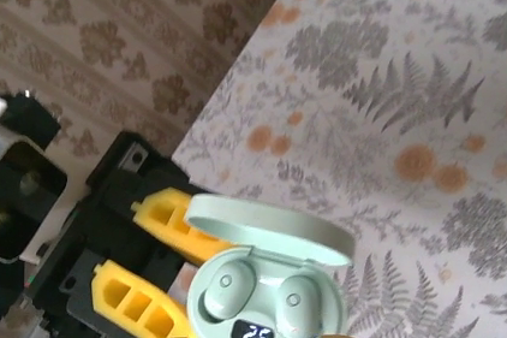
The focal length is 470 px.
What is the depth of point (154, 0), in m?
0.693
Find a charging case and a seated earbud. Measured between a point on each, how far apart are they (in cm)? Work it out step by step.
Charging case: at (276, 251), depth ≈ 17.1 cm
Seated earbud: at (298, 310), depth ≈ 15.6 cm
Difference in the image plane ≈ 1.8 cm
Depth difference = 17.1 − 15.6 = 1.5 cm
Straight-line distance = √(difference in the image plane² + depth difference²) = √(1.8² + 1.5²) = 2.3 cm
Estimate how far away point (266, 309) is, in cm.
16.4
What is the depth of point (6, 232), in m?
0.172
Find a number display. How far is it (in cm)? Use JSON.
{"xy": [255, 336], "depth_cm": 16.2}
